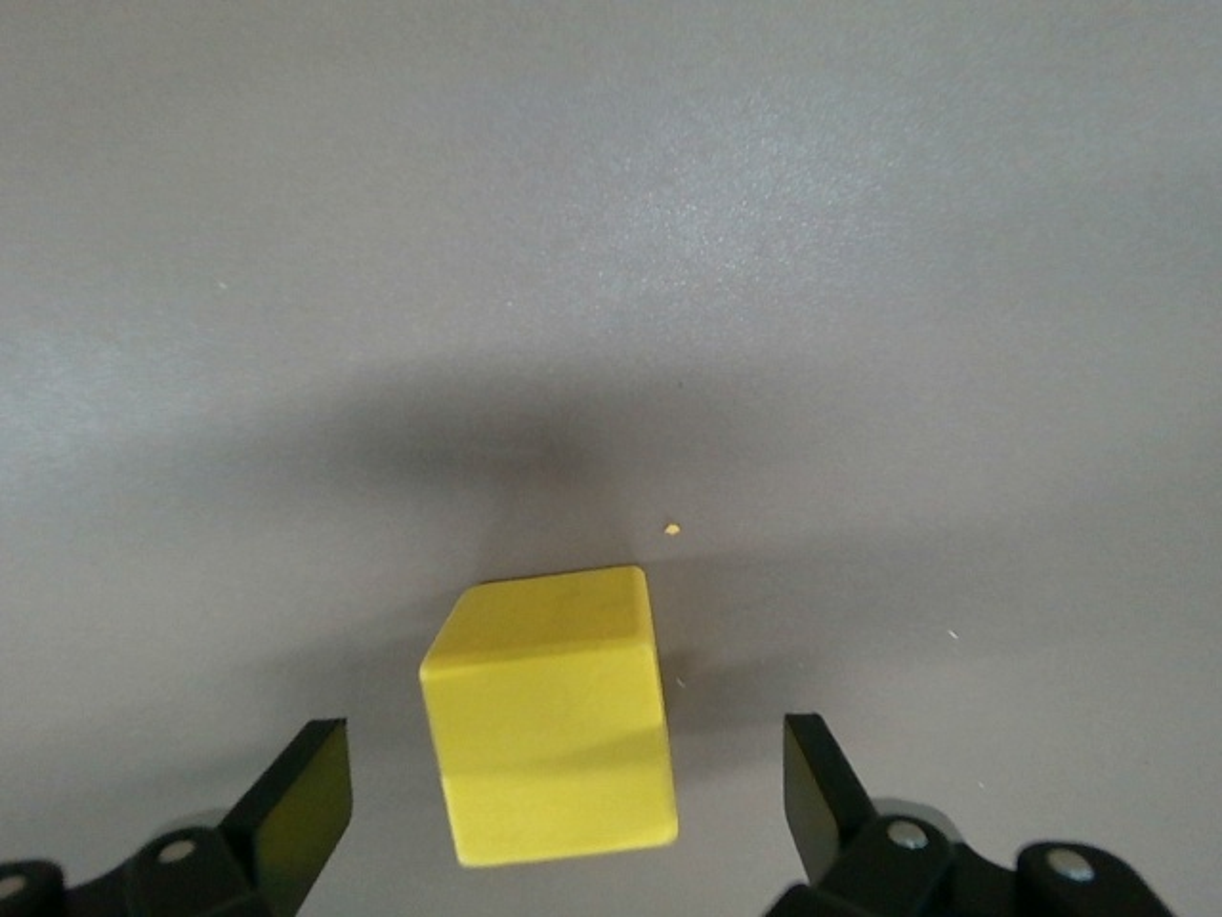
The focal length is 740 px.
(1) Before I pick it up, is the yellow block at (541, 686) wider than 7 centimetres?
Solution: no
